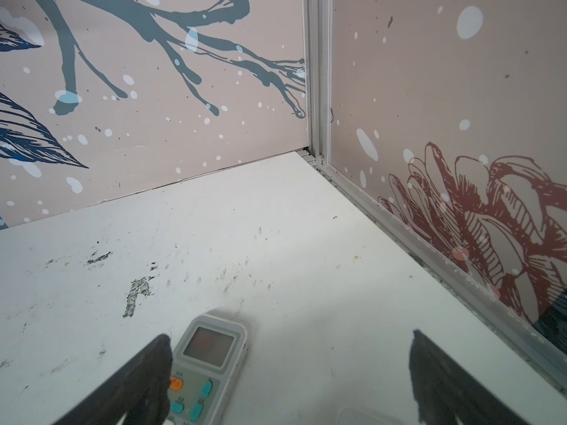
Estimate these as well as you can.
need distance the remote control near (x=206, y=364) to the spot at pixel (x=400, y=111)
A) 70 mm B) 336 mm C) 153 mm D) 738 mm
B
In this picture, how far from the camera is the remote control near (x=206, y=364)?
A) 587 mm B) 1043 mm C) 331 mm D) 186 mm
D
Estimate the distance between the camera and the spot at pixel (x=449, y=21).
A) 219 mm B) 316 mm
A
800 mm — is the spot at pixel (x=47, y=135) closer than that to the camera?
A) No B) Yes
B
Which of these two is further from the camera: the spot at pixel (x=243, y=89), the spot at pixel (x=503, y=232)?
A) the spot at pixel (x=503, y=232) B) the spot at pixel (x=243, y=89)
B
